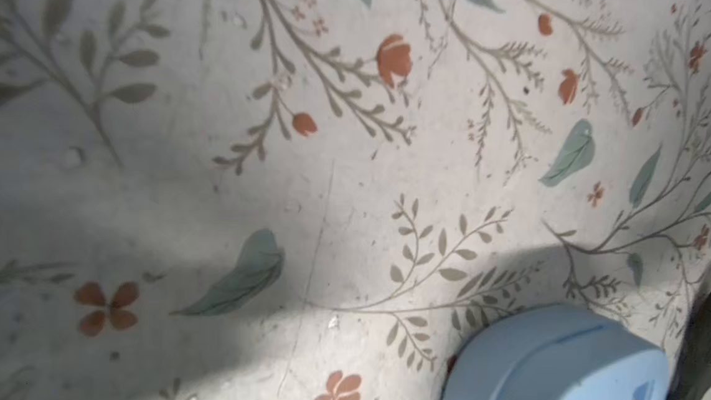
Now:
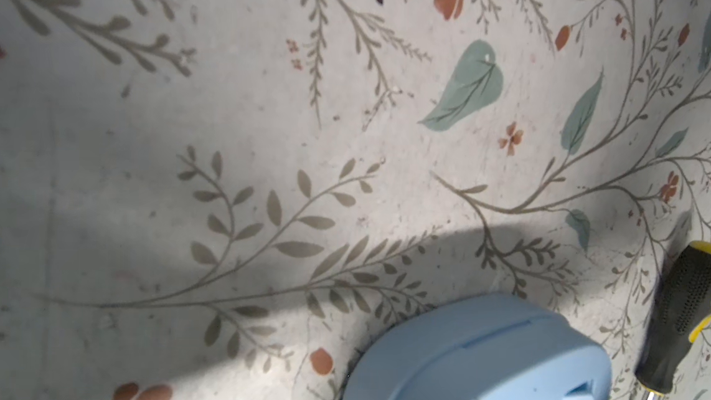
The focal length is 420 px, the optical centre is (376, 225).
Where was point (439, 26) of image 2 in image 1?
[559, 109]
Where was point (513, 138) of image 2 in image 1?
[597, 193]
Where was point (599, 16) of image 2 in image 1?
[663, 100]
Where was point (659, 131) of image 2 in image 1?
[697, 190]
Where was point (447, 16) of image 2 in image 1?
[565, 102]
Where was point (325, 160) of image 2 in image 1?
[478, 207]
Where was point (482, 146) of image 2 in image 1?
[577, 199]
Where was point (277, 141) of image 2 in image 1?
[452, 192]
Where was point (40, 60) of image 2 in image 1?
[333, 133]
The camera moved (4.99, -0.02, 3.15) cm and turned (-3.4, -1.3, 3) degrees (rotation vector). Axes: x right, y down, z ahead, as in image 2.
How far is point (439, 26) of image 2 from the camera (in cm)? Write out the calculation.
In image 1: (559, 109)
Lens distortion: small, but non-square pixels can throw off triangulation
Depth ≈ 11.6 cm
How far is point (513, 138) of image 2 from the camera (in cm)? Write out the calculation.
In image 1: (597, 193)
Lens distortion: small
Without the rotation = (597, 193) rotated by (3.4, 1.3, -3) degrees = (608, 155)
Disparity in x = 608 - 513 = 95 px
Pixels from centre = 608 - 376 = 232 px
Depth = (focal length · move right - pixels from centre · move ahead) / disparity = (420 · 4.99 - 232 · 3.15) / 95 = (2095.8 - 730.8) / 95 = 1365 / 95 = 14.4 cm
